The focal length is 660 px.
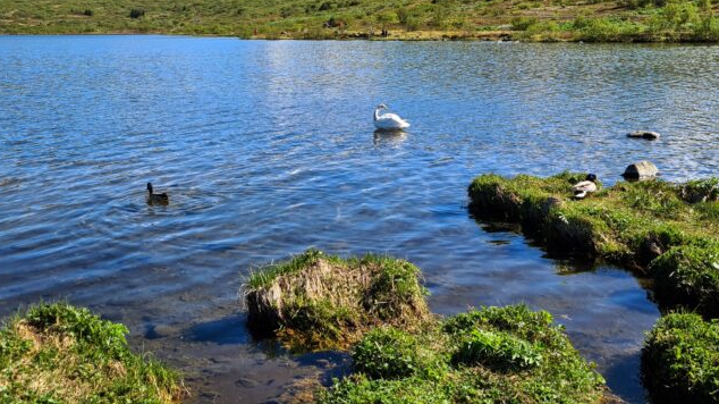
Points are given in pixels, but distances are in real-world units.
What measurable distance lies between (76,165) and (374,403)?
20998 mm

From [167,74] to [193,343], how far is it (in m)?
55.4

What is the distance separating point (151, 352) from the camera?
12.4 meters

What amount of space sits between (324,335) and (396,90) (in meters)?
40.1

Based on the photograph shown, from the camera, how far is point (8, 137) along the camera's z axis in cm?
3121

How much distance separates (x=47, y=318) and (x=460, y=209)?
14.1 m

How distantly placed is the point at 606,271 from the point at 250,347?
9.37 m

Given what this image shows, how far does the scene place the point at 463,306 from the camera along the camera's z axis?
15.0m

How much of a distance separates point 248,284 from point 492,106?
31.3 m

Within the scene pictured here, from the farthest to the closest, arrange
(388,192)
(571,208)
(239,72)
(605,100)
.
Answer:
(239,72), (605,100), (388,192), (571,208)

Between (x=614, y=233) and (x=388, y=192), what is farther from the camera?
(x=388, y=192)

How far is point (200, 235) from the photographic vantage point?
19182 mm

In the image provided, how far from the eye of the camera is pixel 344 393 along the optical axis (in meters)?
10.2

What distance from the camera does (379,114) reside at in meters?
35.0

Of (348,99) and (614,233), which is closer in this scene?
(614,233)

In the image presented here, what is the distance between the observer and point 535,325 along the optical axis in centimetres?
1262

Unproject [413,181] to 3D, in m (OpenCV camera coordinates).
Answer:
(2.06, -0.83, 25.75)

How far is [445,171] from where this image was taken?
27125mm

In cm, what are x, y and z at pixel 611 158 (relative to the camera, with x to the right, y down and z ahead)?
(1067, -188, 2856)

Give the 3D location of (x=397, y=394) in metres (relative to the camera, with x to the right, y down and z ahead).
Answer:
(0.55, 2.85, 10.06)

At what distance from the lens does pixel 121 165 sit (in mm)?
27069

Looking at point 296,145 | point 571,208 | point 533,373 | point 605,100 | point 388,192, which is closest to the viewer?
point 533,373

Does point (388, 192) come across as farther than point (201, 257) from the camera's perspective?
Yes
